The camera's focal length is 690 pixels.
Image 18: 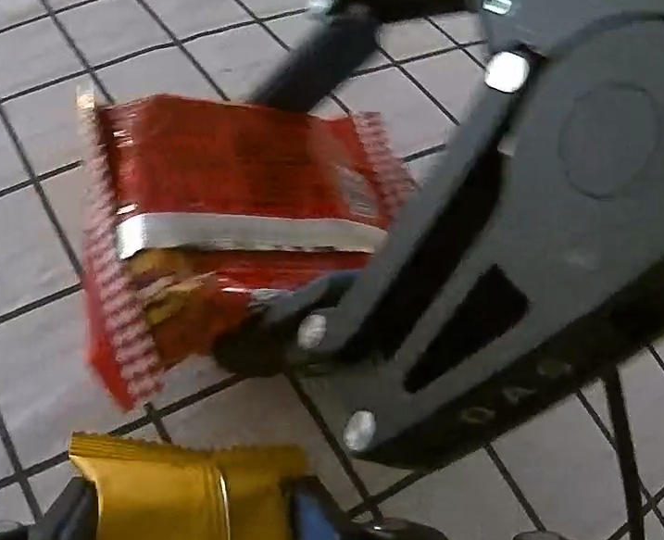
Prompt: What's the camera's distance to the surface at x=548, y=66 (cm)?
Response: 10.5 centimeters

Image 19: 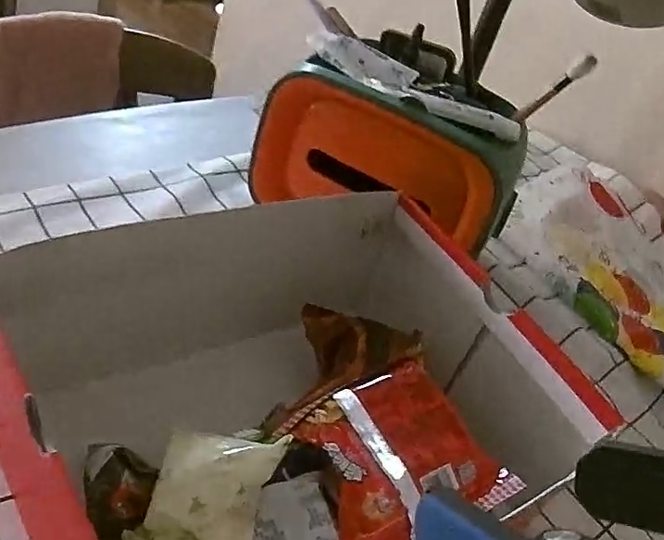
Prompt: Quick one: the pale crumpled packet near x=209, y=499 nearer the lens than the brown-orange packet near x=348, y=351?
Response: Yes

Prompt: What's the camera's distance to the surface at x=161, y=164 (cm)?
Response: 60.5 centimeters

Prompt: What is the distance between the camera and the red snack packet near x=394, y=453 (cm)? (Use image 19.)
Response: 33.9 centimeters

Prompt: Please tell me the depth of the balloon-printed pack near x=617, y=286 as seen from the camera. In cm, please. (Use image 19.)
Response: 64.5 centimeters

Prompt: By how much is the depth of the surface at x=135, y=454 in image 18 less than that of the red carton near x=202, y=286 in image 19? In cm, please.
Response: 26.7 centimeters

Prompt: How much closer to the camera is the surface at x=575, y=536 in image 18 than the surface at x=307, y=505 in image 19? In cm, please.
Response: 16.2 centimeters

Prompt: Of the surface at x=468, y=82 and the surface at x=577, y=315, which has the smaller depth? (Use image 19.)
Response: The surface at x=468, y=82

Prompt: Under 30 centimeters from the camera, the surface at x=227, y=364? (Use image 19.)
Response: No

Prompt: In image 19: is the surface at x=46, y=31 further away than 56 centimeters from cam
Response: Yes

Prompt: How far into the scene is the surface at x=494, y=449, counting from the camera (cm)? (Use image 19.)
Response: 42.6 centimeters

